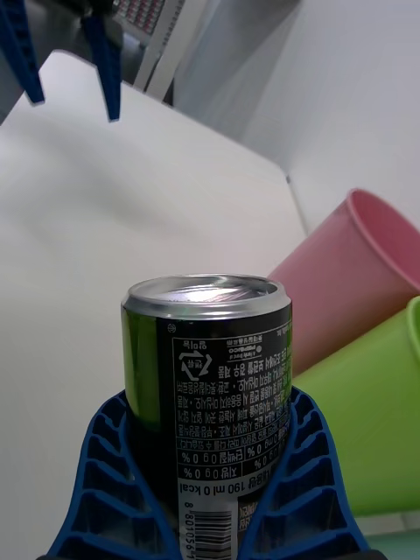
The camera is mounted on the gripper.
How much extra depth does the surface at 354,17 have over the green bin near 385,420 in mm?
Answer: About 574 millimetres further away.
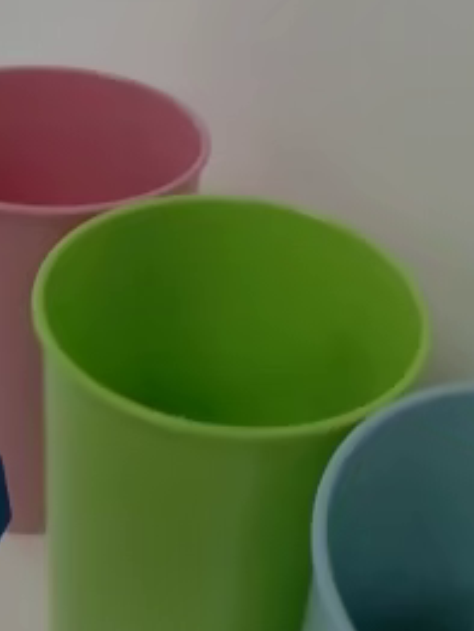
How much extra depth does the surface at 321,99 have over the surface at 323,348 in mm?
Answer: About 86 millimetres further away.
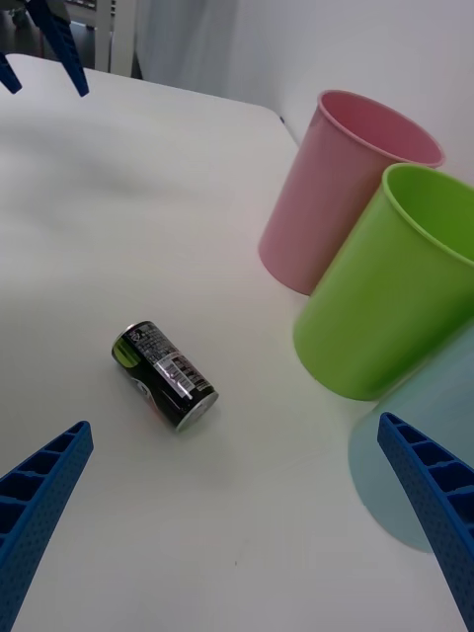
How much extra depth does the surface at 42,346 have over the surface at 130,499 in mm?
Answer: About 63 millimetres further away.
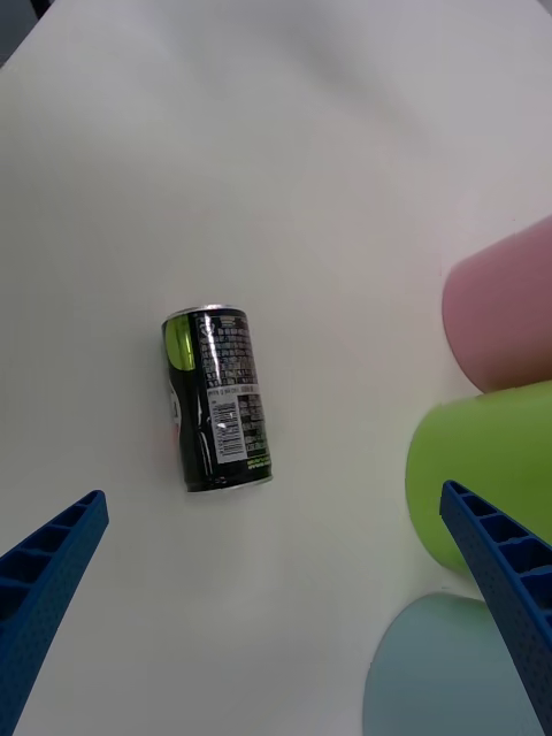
How much extra depth does the surface at 332,491 have over the can near 216,399 in mm?
Answer: About 80 millimetres further away.
